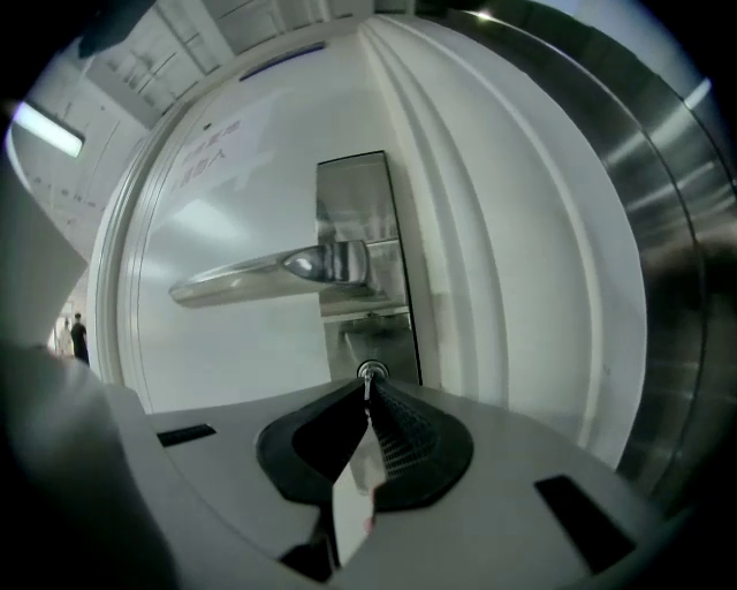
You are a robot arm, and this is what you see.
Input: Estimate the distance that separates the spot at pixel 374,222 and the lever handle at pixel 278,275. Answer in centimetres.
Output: Just about 8.7cm.
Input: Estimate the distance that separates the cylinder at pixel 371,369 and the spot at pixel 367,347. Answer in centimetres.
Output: Just about 1.6cm.
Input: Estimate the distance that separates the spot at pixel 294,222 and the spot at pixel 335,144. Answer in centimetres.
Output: Just about 10.2cm.
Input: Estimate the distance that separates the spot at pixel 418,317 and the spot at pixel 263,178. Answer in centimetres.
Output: Just about 22.4cm.
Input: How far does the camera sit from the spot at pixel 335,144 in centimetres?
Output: That's 15.3cm.
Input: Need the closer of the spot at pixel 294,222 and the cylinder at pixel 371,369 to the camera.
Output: That would be the cylinder at pixel 371,369.
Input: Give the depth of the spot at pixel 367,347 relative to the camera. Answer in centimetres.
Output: Approximately 11.9cm.
